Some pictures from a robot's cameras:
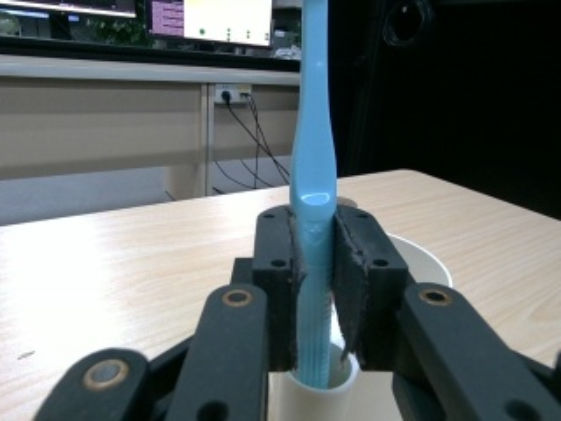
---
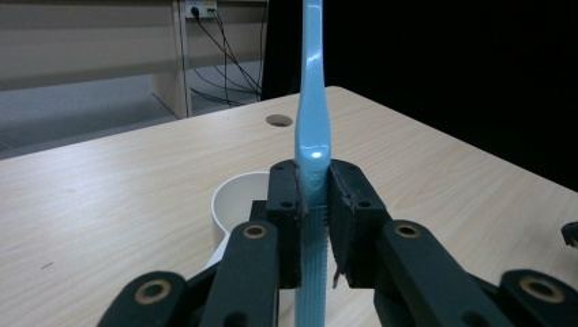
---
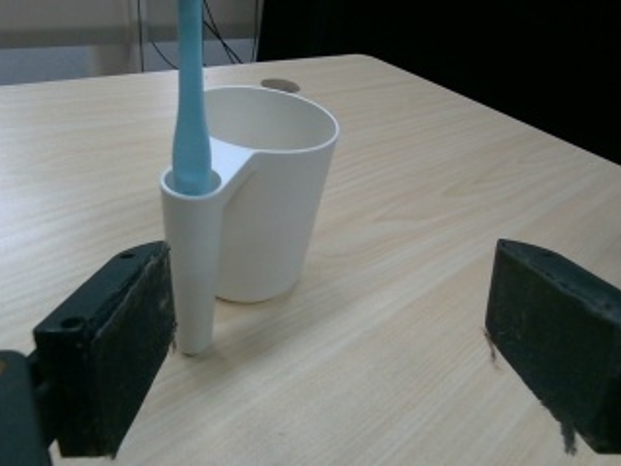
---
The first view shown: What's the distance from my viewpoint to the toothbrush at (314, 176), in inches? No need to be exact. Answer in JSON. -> {"value_in": 3}
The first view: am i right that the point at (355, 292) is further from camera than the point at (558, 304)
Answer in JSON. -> {"value": false}
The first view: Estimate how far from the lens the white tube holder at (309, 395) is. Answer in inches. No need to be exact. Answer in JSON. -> {"value_in": 4}
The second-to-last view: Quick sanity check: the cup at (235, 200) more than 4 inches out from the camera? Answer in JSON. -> {"value": true}
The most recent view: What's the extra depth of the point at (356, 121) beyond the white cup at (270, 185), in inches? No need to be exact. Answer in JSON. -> {"value_in": 11}
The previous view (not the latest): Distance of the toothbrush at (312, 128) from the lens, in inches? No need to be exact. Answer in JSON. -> {"value_in": 3}
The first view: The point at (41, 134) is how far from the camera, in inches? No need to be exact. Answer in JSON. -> {"value_in": 52}
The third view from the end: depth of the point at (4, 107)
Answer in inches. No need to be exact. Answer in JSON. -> {"value_in": 49}
